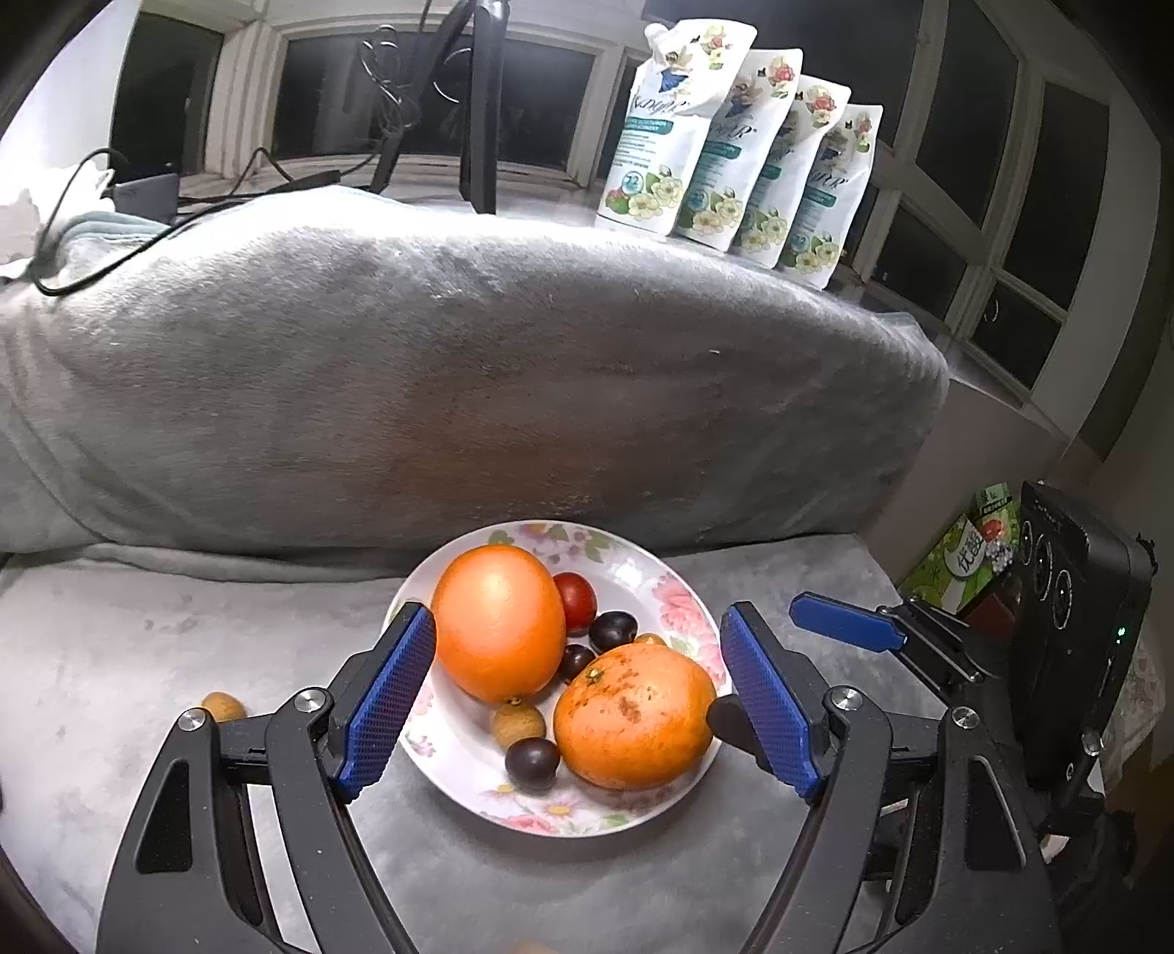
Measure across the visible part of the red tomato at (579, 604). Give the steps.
Real size ≈ 3.3 cm
Edge pixels: (570, 572), (586, 629)
Apparent size = √((586 - 570)² + (629 - 572)²) = 59 px
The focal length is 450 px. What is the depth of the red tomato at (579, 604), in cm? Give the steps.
Depth = focal length × real size / apparent size = 450 × 3.3 / 59 = 25.2 cm
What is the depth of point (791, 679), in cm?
8.1
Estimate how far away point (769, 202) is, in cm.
34.1
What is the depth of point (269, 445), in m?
0.172
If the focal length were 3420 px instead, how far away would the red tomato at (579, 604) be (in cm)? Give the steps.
Depth = focal length × real size / apparent size = 3420 × 3.3 / 59 = 191.3 cm
